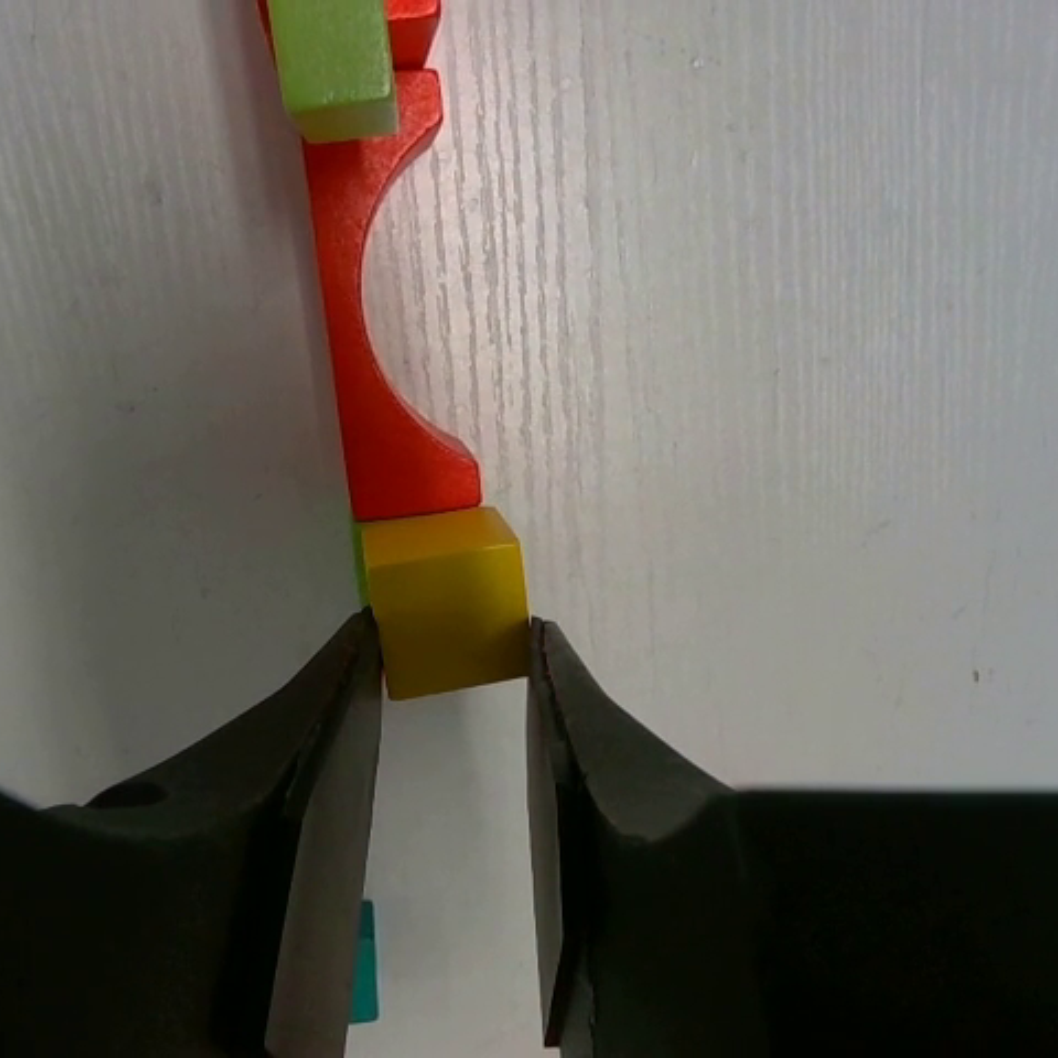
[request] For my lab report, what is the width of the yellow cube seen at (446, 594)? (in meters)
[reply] Somewhere near 0.025 m.
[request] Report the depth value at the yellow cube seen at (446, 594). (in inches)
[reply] It's roughly 5.5 in from the lens.
